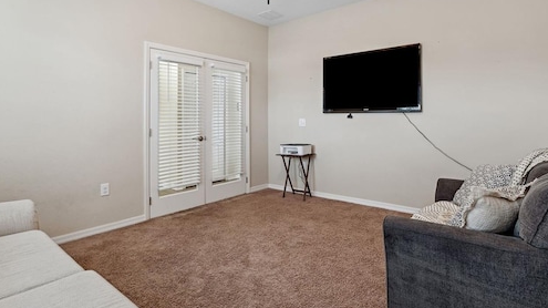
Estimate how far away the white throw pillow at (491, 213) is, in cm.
138.3
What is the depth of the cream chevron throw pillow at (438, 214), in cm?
209.8
